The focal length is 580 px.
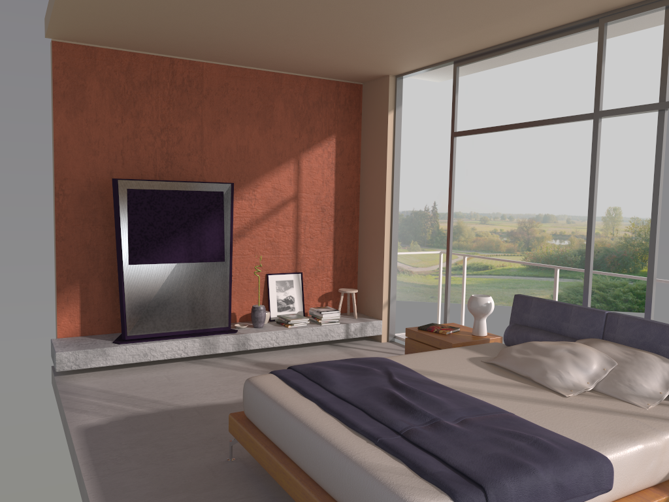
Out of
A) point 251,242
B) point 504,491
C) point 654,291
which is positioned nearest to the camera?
point 504,491

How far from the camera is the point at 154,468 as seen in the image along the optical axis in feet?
11.8

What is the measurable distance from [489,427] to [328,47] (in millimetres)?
4031

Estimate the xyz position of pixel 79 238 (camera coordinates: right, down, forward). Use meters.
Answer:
(-2.54, -0.12, 5.76)

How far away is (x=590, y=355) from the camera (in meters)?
3.61

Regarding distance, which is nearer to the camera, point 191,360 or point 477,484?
point 477,484

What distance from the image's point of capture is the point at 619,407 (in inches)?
127

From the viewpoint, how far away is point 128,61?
5848 mm

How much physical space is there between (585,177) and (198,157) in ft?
64.4

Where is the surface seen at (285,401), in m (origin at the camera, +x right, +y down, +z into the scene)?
(-0.27, 0.84, 3.22)

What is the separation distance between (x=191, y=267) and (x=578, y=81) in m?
20.5

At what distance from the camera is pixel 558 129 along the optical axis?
2235 centimetres

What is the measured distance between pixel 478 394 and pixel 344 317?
12.2 feet

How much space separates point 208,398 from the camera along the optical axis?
490 cm

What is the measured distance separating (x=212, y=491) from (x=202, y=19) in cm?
364

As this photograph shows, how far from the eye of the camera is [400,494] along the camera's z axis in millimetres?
2242

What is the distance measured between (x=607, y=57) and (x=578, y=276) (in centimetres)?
839

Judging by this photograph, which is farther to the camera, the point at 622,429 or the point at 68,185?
the point at 68,185

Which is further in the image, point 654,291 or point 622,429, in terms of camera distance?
point 654,291

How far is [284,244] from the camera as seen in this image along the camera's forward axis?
688 centimetres

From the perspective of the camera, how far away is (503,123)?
2269cm

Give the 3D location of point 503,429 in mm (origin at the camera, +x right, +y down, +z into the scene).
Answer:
(809, 856, 2775)

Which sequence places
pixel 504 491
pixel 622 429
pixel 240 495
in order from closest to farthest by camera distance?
pixel 504 491, pixel 622 429, pixel 240 495
